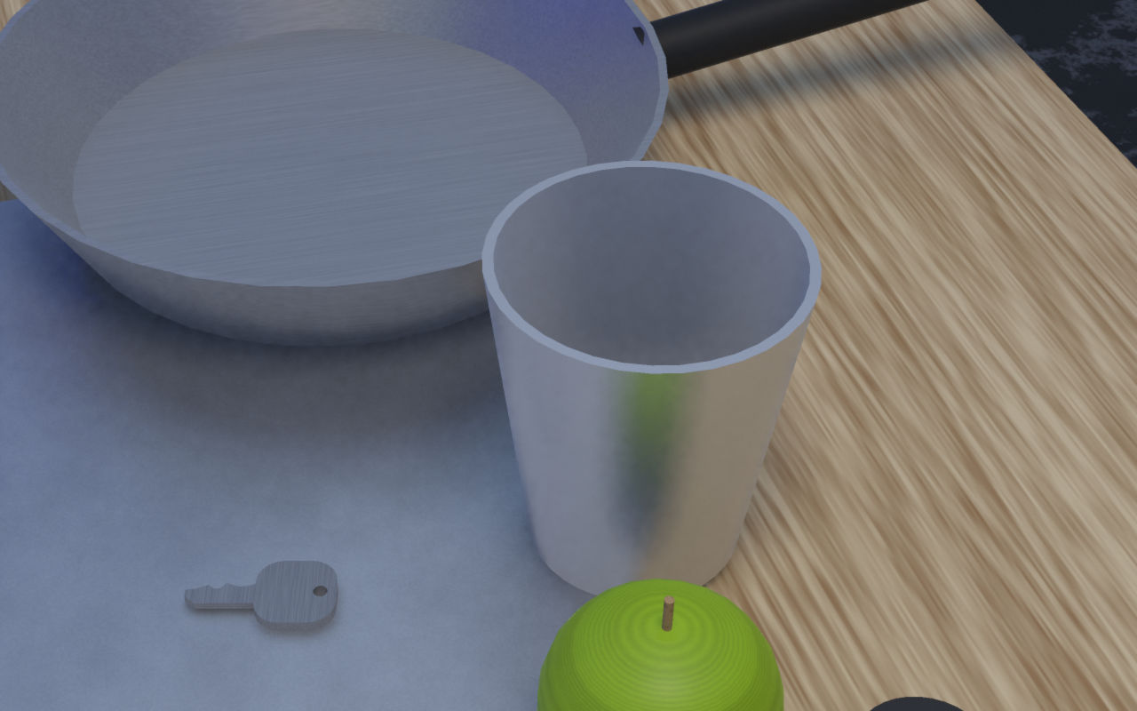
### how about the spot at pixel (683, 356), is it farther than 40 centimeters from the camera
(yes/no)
Yes

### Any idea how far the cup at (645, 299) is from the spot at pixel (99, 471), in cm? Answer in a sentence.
The distance separating the cup at (645, 299) and the spot at pixel (99, 471) is roughly 17.4 centimeters.

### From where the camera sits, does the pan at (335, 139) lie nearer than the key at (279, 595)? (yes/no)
No

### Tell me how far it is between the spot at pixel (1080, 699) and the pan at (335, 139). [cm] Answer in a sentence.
The distance from the spot at pixel (1080, 699) to the pan at (335, 139) is 33.8 centimeters.

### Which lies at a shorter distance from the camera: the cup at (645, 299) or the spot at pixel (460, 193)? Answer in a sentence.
Measured from the camera, the closer of the cup at (645, 299) and the spot at pixel (460, 193) is the cup at (645, 299).

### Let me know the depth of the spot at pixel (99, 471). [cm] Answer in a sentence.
The distance between the camera and the spot at pixel (99, 471) comes out to 57.2 centimeters.

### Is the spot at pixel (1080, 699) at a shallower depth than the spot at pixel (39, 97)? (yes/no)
Yes

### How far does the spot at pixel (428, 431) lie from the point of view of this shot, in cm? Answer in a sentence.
Along the camera's viewing axis, the spot at pixel (428, 431) is 58.9 centimeters out.

